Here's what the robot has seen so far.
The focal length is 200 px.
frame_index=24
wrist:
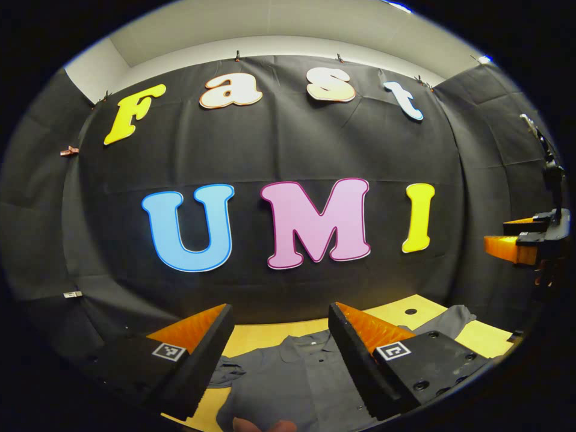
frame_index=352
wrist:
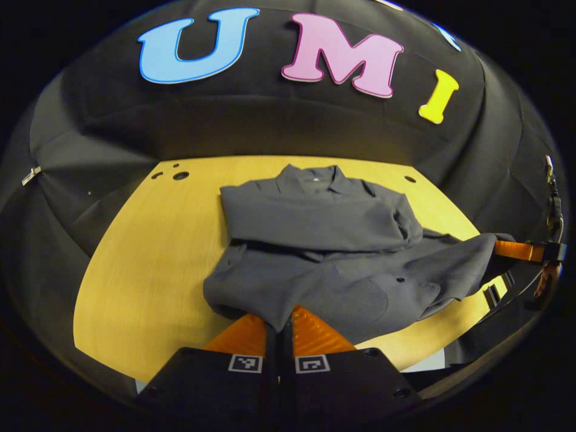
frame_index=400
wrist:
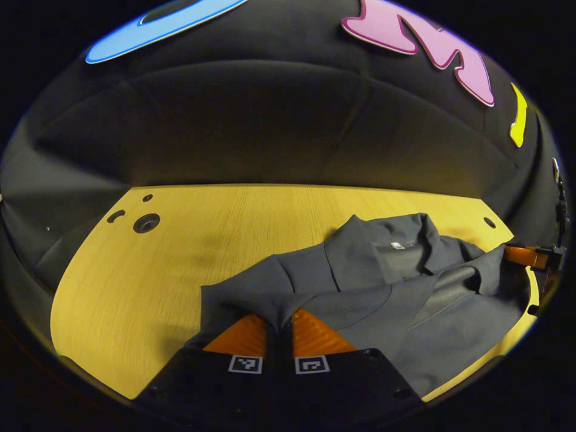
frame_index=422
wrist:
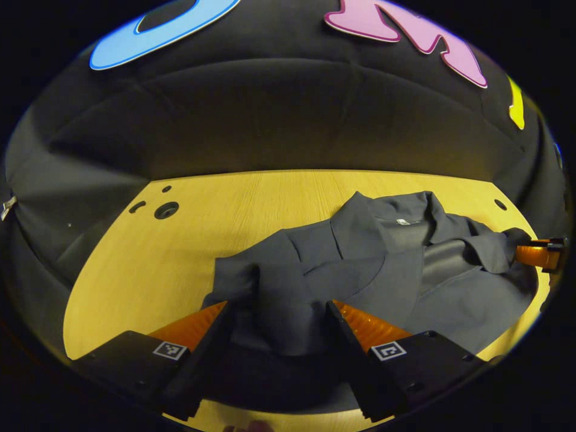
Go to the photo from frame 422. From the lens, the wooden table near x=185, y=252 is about 22.6 cm away.
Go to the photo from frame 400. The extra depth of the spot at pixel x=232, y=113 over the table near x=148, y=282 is 5.7 cm.
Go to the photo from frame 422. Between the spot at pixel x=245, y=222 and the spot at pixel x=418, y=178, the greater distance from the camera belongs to the spot at pixel x=418, y=178.
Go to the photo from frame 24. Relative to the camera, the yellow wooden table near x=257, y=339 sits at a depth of 57.2 cm.
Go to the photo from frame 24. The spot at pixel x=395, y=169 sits 61.2 cm from the camera.
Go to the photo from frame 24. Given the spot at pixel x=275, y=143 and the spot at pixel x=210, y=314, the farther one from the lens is the spot at pixel x=275, y=143.
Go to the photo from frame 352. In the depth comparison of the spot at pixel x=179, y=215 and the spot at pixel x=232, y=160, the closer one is the spot at pixel x=179, y=215.
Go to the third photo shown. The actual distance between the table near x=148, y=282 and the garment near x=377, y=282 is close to 27.8 cm.
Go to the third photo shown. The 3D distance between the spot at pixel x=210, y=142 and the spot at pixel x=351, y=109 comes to 22.3 cm.
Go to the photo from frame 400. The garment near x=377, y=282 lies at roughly 20.7 cm from the camera.
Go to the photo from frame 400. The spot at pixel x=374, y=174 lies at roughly 35.2 cm from the camera.
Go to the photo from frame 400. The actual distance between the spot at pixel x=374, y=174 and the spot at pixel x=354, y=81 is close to 21.3 cm.
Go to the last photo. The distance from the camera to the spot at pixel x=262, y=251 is 23.4 cm.
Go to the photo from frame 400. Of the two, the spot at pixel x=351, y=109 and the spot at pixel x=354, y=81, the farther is the spot at pixel x=351, y=109.
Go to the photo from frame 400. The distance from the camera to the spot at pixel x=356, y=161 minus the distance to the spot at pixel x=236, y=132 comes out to 6.4 cm.
